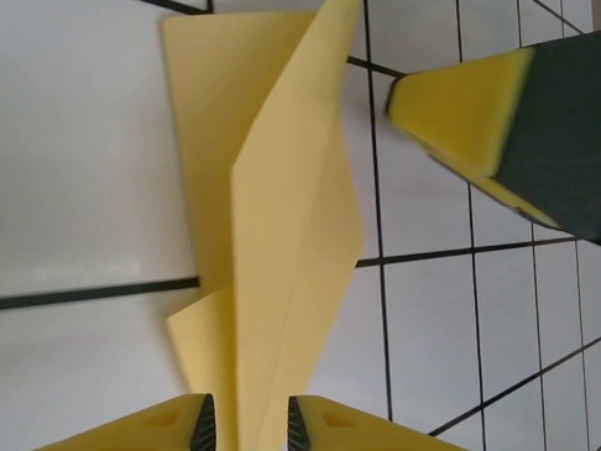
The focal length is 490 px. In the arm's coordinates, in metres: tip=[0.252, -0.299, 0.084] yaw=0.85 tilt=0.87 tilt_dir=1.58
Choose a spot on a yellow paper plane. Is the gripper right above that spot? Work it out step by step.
Yellow paper plane: pixel (256, 78)
Spot straight below the gripper: (88, 364)
Error right in the image ≈ 0.068 m
Error up in the image ≈ 0.108 m
Image right, in the arm's axes = (cos(yaw), sin(yaw)) = (cos(0.85), sin(0.85)) = (0.660, 0.751)
Image up, in the arm's axes = (-sin(yaw), cos(yaw)) = (-0.751, 0.660)
Move = error right × image right + error up × image up = 0.068 × (0.660, 0.751) + 0.108 × (-0.751, 0.660) = (-0.036, 0.122) m
New position = tip + move = (0.252, -0.299) + (-0.036, 0.122) = (0.216, -0.177) m
Distance to move = √((-0.036)² + 0.122²) = 0.127 m
Lined up (within 0.02 m)? 0.127 ≥ 0.02, so no
